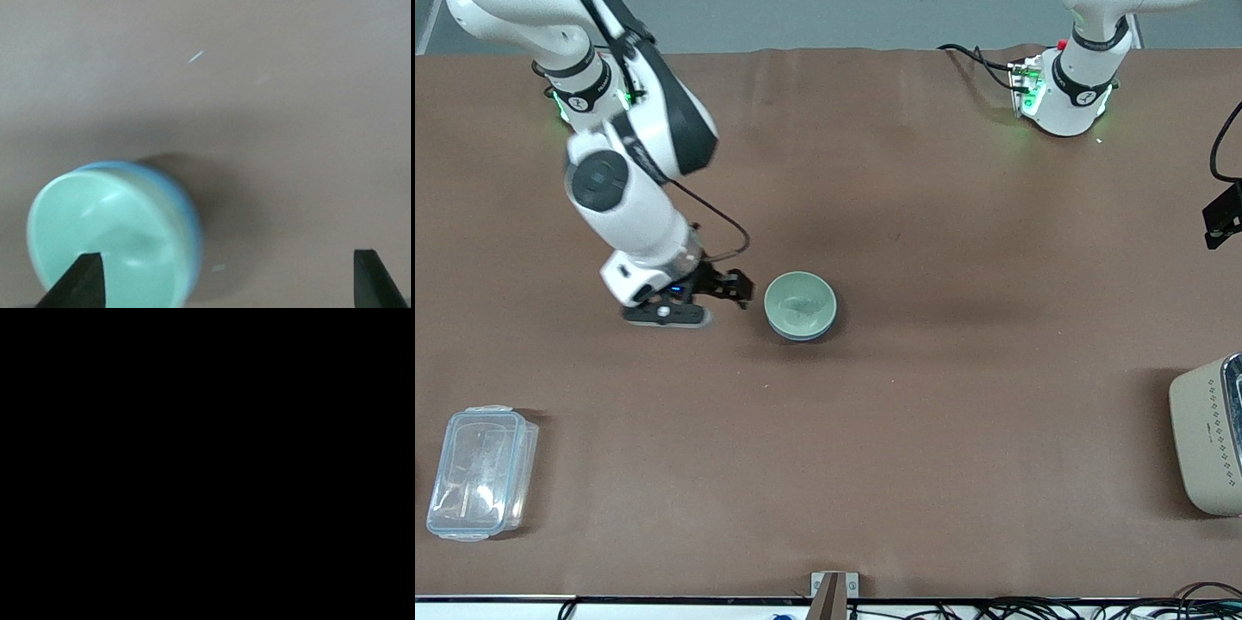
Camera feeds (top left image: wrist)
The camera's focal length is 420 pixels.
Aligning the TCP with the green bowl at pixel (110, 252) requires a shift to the left.
